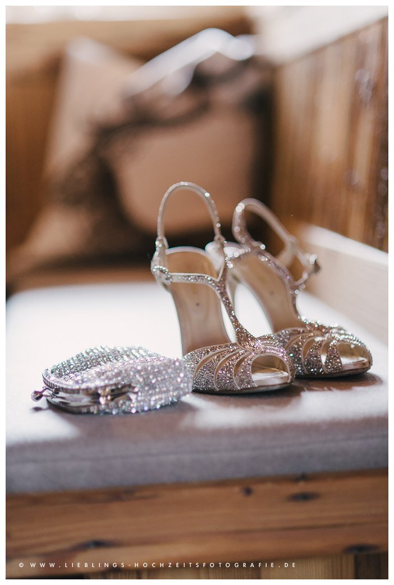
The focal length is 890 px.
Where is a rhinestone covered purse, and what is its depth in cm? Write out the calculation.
Location: (115, 381)
Edge pixels: (31, 394), (191, 377)
Size in the image = √((191 − 31)² + (394 − 377)²) = 161 px
Actual size ≈ 14.6 cm
Depth = focal length × actual size / size in the image = 890 × 14.6 / 161 = 80.7 cm
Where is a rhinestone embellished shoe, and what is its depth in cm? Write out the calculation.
Location: (207, 317)
Edge pixels: (163, 196), (250, 391)
Size in the image = √((250 − 163)² + (391 − 196)²) = 214 px
Actual size ≈ 21.6 cm
Depth = focal length × actual size / size in the image = 890 × 21.6 / 214 = 89.8 cm
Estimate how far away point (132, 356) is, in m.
0.86
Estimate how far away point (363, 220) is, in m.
1.16
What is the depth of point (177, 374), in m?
0.81
